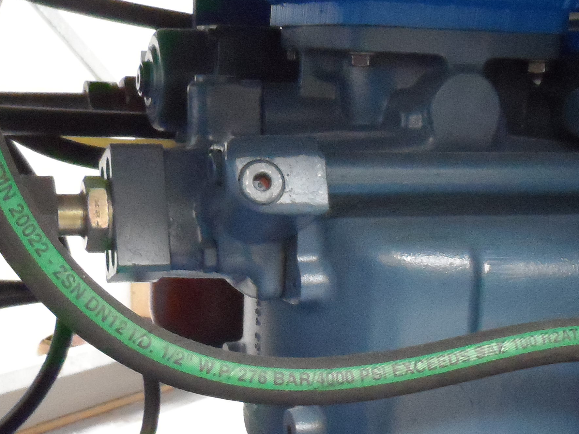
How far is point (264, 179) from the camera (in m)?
0.608
